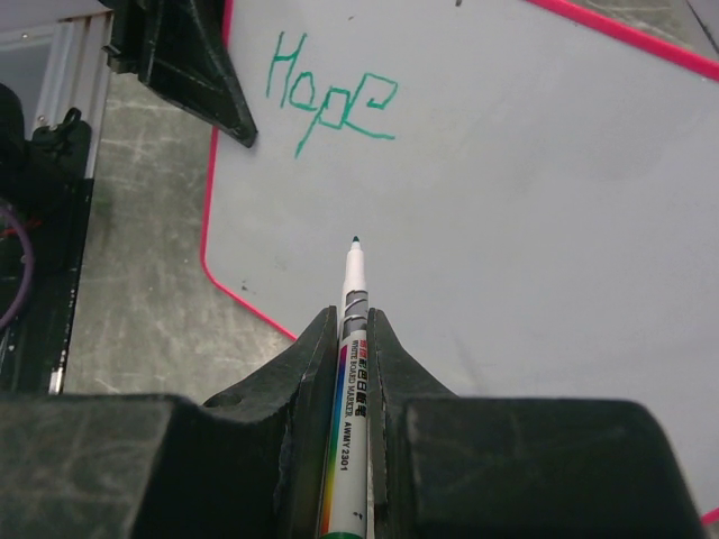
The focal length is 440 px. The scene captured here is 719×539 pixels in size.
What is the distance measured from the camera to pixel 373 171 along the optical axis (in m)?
0.279

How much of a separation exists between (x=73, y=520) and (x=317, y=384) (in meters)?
0.069

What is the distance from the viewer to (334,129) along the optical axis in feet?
0.918

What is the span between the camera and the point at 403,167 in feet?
0.879

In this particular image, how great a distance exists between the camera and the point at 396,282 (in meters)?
0.306

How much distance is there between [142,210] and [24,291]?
0.139 metres

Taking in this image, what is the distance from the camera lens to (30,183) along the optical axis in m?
0.445

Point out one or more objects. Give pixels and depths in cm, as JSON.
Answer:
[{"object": "marker", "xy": [348, 294], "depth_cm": 15.9}]

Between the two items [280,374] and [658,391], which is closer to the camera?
[280,374]

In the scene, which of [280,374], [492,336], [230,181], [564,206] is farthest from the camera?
[230,181]

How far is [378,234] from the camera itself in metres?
0.298

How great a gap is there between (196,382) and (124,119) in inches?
13.80

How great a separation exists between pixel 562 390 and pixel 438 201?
14.3cm

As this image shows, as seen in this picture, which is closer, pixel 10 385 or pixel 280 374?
pixel 280 374

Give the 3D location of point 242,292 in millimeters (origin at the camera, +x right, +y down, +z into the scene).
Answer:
(-112, 22, 392)

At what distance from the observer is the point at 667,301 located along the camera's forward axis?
0.228 m

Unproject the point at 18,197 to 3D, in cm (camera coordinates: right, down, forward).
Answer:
(-35.7, -7.2, 44.5)

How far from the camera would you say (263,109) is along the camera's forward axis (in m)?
0.298
